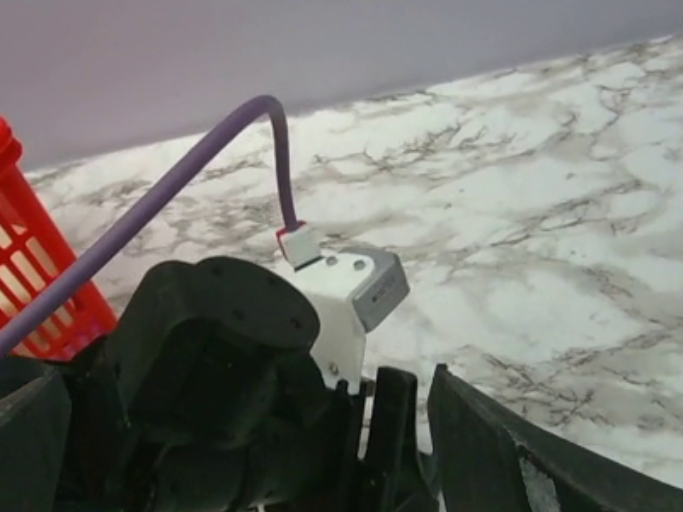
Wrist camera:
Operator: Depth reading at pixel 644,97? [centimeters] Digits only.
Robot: 63.1
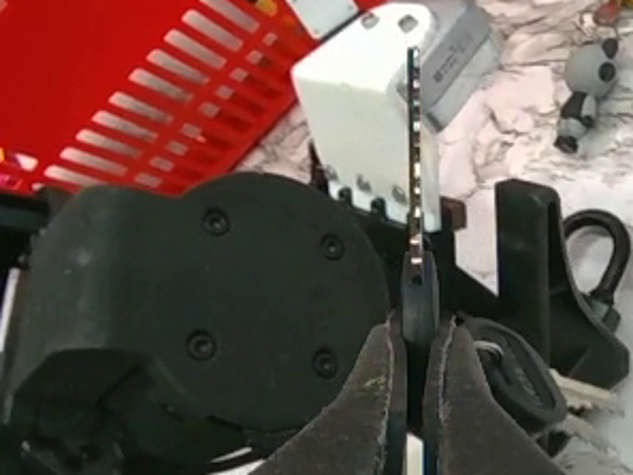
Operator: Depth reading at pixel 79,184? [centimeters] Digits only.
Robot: 52.4
